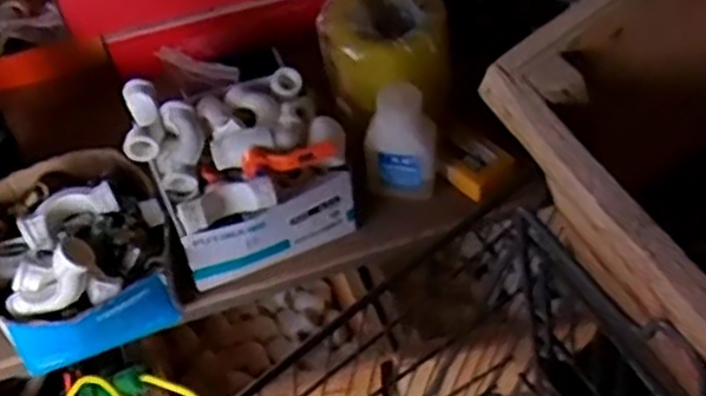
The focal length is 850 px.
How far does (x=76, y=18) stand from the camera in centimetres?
115.4

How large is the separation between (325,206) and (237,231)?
0.108 metres

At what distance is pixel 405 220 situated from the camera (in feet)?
3.488

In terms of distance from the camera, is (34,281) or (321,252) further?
(321,252)

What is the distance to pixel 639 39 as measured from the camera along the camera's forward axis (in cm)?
45.8

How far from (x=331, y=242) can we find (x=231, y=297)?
133mm

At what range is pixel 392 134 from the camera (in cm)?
97.0

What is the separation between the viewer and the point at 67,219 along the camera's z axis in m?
0.919

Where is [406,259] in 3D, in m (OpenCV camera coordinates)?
(0.076, 0.088, 1.197)

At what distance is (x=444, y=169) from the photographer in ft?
3.399

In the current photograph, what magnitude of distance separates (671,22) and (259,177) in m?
0.517

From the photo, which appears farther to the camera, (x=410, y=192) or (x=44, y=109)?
(x=44, y=109)

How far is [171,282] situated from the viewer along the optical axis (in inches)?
35.83

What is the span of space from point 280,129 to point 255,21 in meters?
0.297

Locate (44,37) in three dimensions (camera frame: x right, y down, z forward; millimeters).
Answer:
(-431, -225, 1191)

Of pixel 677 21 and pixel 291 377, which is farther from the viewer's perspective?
pixel 291 377

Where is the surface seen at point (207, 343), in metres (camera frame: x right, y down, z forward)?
(-0.227, 0.227, 1.319)

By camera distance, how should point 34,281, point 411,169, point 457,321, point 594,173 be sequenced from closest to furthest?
point 594,173
point 34,281
point 411,169
point 457,321

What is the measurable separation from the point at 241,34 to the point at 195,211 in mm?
391

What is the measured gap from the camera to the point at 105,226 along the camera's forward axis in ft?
2.995

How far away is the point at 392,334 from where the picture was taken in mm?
1171

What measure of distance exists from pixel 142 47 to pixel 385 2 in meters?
0.377

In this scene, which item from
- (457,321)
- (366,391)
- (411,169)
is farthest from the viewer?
(457,321)
